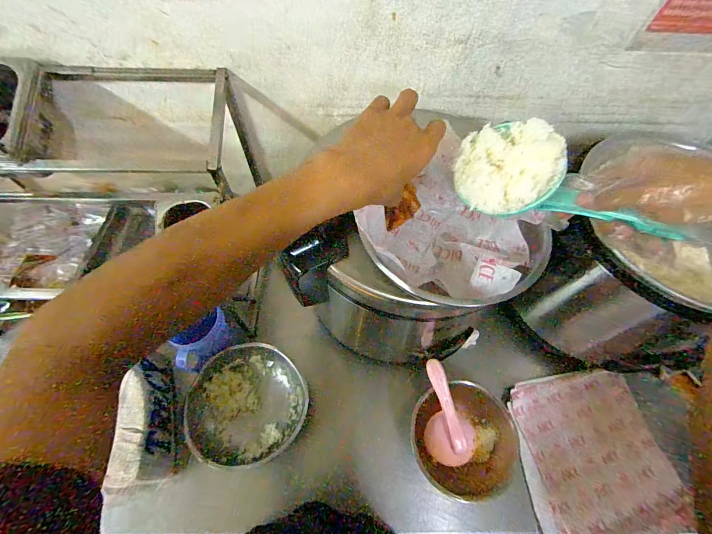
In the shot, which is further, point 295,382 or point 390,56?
point 295,382

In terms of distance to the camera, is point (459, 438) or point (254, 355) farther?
point (254, 355)

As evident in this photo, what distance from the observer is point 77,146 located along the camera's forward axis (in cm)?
65.2

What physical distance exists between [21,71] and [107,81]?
0.113m

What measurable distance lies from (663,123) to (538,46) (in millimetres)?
355

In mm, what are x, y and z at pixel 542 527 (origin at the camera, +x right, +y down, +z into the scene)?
(339, 475, 617)

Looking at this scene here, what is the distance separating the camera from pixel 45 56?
21.51 inches

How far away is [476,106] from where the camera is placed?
63.4 centimetres

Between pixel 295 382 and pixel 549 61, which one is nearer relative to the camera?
pixel 549 61

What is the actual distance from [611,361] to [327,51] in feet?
2.543

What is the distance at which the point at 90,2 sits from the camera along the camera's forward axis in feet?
1.607

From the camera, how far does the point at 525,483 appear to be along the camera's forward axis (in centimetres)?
64.5

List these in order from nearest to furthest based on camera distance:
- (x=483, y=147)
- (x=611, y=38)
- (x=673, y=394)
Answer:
(x=483, y=147) < (x=611, y=38) < (x=673, y=394)

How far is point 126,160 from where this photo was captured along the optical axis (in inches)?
27.84

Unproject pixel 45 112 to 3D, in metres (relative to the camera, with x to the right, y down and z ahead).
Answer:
(-0.528, -0.262, 0.576)

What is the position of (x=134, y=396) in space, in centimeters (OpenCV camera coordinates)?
(-37.1, 21.7, 56.6)

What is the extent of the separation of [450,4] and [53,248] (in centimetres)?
93.3

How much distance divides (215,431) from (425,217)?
22.17 inches

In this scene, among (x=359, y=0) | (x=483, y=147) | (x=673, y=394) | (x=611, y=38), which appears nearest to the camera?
(x=483, y=147)

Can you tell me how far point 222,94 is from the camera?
22.28 inches

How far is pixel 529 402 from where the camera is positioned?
2.304 ft

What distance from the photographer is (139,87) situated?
0.615 metres

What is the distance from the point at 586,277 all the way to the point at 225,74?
75.0 cm
